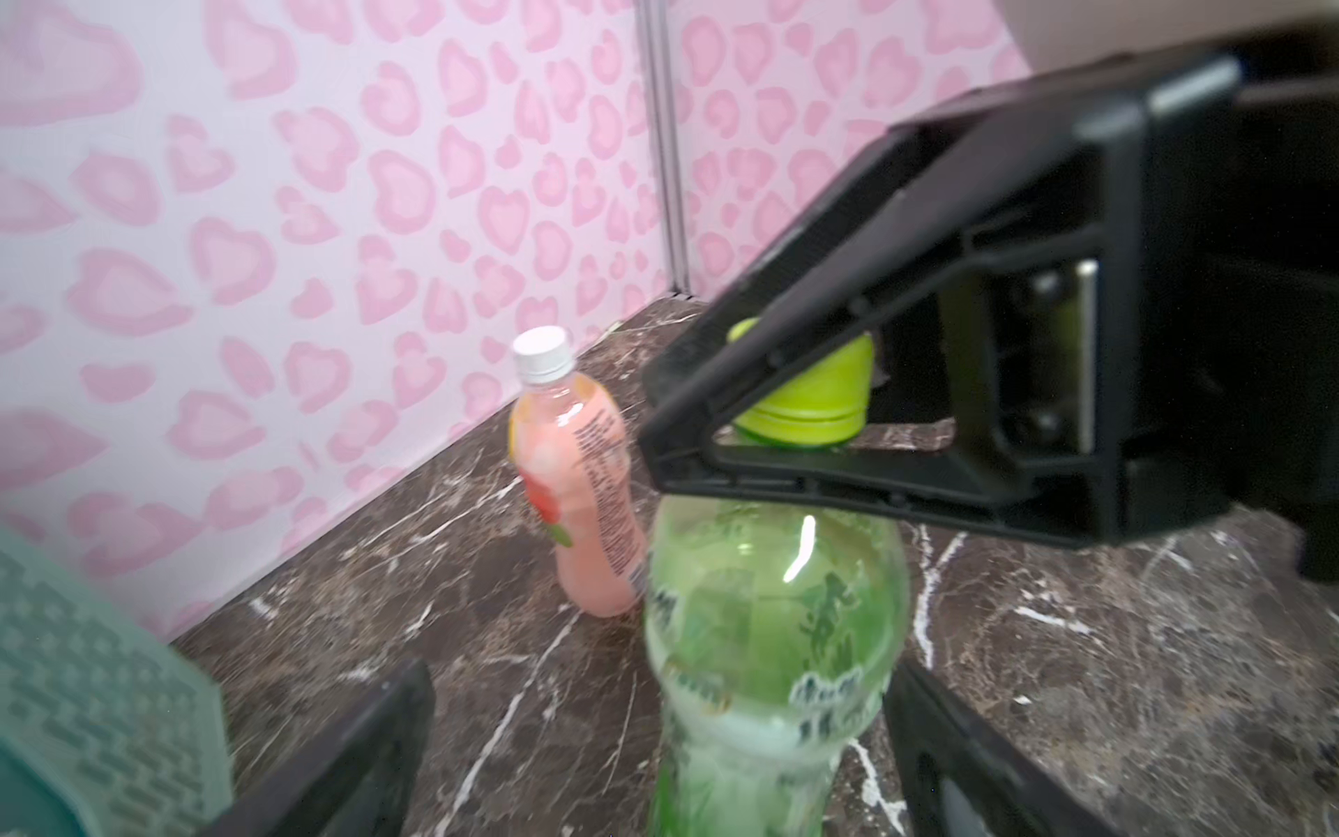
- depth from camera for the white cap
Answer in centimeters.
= 24
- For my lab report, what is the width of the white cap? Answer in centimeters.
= 3
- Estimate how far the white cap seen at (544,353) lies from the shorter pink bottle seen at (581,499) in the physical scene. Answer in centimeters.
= 8
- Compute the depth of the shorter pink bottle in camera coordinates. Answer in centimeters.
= 28
